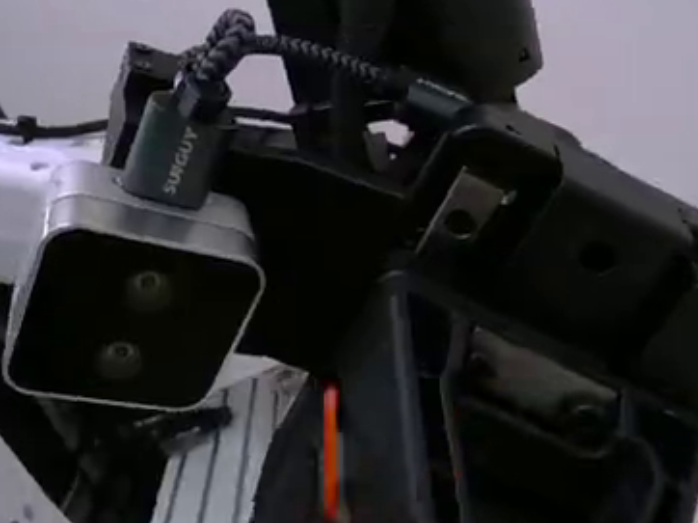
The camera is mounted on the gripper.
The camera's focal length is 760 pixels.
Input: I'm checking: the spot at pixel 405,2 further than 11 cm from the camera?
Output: Yes
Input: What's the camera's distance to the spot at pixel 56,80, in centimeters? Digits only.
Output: 78.7
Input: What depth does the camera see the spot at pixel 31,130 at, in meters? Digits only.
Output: 0.282
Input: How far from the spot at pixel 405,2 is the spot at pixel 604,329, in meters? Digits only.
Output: 0.097
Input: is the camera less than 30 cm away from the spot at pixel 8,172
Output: Yes
